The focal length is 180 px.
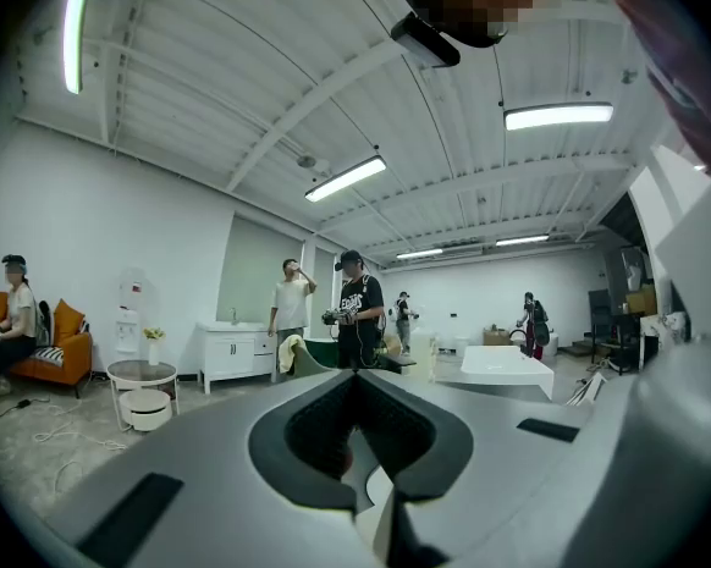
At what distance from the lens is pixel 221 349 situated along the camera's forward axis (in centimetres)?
185.0

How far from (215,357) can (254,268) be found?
1500 mm

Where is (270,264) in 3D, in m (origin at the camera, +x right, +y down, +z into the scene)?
(-1.481, -0.336, 3.033)

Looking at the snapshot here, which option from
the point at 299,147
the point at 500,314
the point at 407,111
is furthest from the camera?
the point at 500,314

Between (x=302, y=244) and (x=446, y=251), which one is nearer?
(x=302, y=244)

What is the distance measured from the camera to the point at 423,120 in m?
1.363

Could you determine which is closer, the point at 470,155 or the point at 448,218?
the point at 470,155

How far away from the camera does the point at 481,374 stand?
3.837ft

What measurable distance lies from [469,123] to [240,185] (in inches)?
120.24

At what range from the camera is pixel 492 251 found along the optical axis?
3.979m

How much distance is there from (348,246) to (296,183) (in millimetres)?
2238

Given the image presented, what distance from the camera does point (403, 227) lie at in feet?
12.244

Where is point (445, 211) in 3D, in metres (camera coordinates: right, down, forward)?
(1.631, -1.307, 2.999)

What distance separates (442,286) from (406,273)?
3.668 ft

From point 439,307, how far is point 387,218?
9.354 feet

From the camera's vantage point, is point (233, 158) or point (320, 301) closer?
point (233, 158)

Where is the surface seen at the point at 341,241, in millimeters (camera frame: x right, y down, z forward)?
(-334, -1011, 4253)

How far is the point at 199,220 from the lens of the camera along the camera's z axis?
6.671ft

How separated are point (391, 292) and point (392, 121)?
14.756 feet

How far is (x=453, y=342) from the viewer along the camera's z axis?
14.520 ft

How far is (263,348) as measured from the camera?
2.287 m

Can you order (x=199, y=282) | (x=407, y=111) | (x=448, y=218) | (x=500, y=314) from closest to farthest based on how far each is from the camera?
1. (x=407, y=111)
2. (x=199, y=282)
3. (x=448, y=218)
4. (x=500, y=314)

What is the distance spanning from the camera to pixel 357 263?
5.206ft
